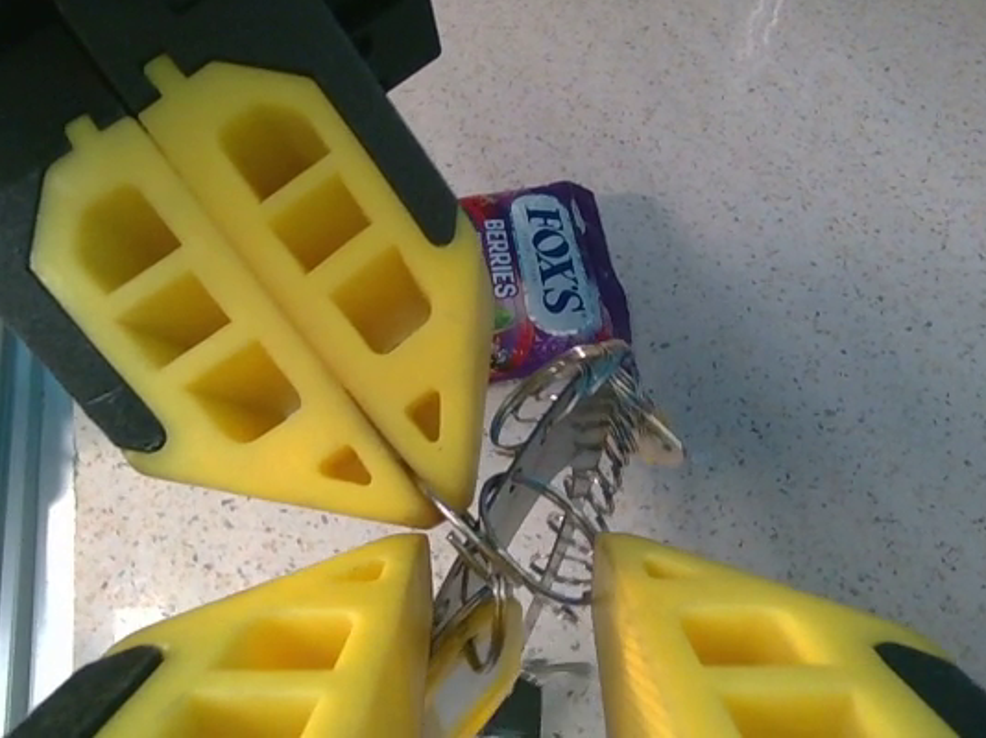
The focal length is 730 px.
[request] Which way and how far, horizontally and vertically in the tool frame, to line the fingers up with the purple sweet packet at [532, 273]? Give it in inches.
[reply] right 0.5 in / down 3.1 in
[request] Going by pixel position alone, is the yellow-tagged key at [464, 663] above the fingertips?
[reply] nope
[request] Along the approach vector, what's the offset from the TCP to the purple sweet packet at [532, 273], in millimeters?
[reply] 270 mm
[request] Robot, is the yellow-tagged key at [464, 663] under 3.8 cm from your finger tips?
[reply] yep
